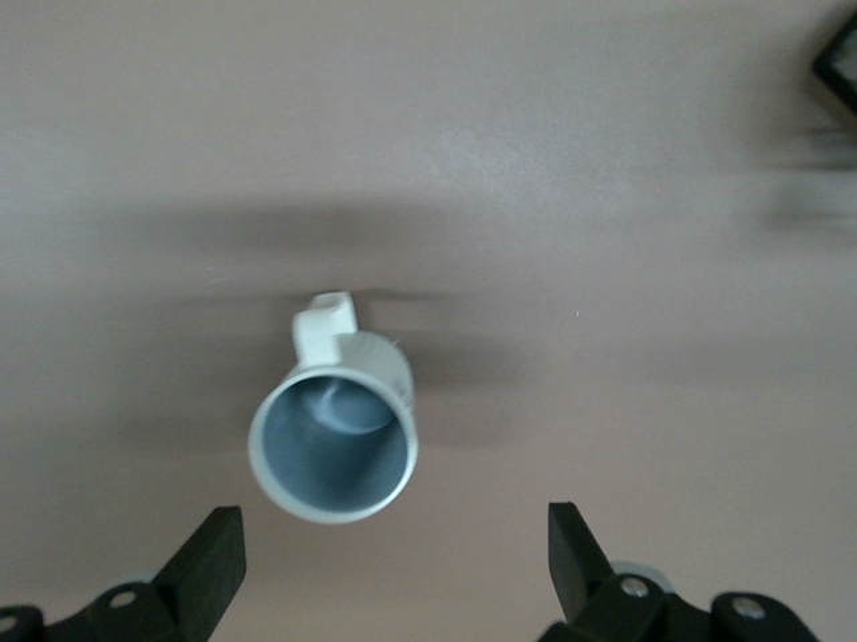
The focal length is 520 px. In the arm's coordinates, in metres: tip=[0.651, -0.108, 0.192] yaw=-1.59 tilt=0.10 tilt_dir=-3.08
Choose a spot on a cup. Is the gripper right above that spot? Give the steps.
Cup: at (335, 428)
Going straight down, the gripper lands at: (410, 354)
Gap right in the image ≈ -0.052 m
Gap up in the image ≈ -0.051 m
Image right, in the arm's axes = (cos(yaw), sin(yaw)) = (cos(-1.59), sin(-1.59)) = (-0.019, -1.000)
Image up, in the arm's axes = (-sin(yaw), cos(yaw)) = (1.000, -0.019)
Move = gap right × image right + gap up × image up = -0.052 × (-0.019, -1.000) + (-0.051) × (1.000, -0.019) = (-0.050, 0.053) m
Target = tip + move = (0.651, -0.108) + (-0.050, 0.053) = (0.601, -0.055) m
Length of the move = √((-0.050)² + 0.053²) = 0.073 m
Lined up (within 0.02 m)? 0.073 ≥ 0.02, so no
